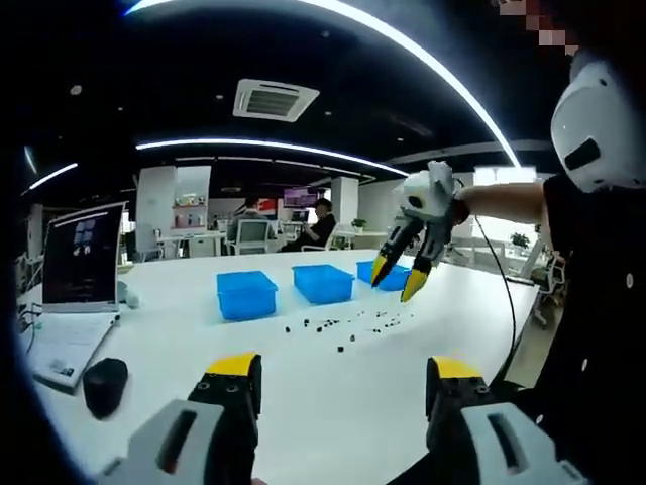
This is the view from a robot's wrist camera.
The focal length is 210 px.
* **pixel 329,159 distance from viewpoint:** 455cm
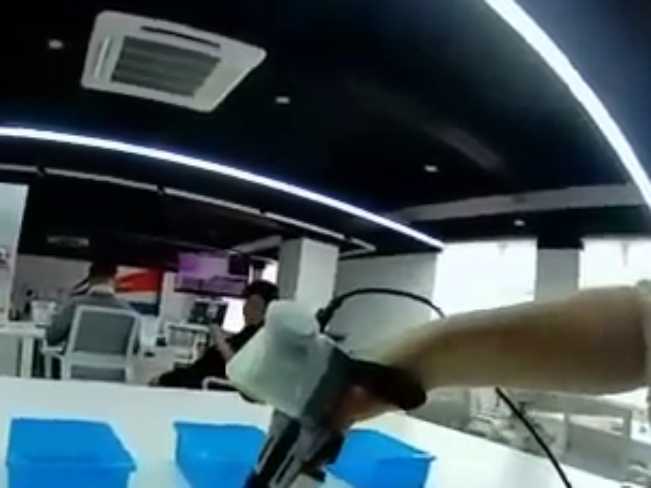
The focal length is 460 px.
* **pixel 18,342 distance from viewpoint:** 258cm
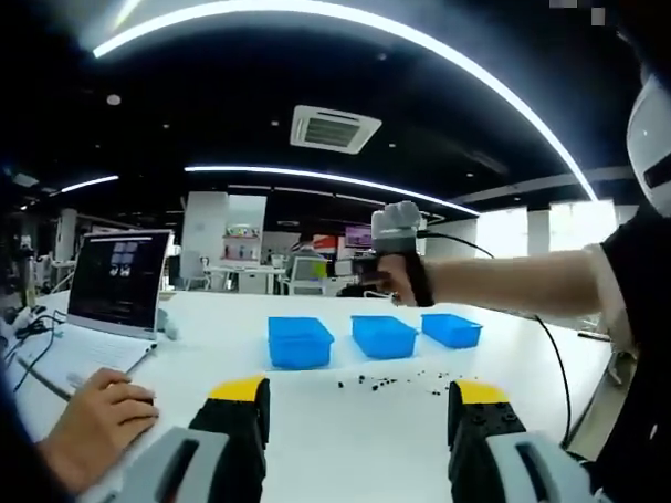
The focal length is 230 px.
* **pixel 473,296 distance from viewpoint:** 25cm
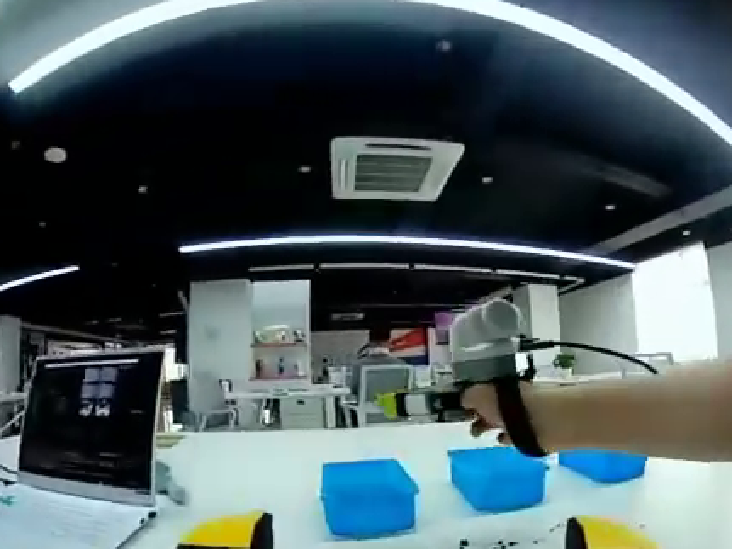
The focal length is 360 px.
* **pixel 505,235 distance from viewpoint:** 420cm
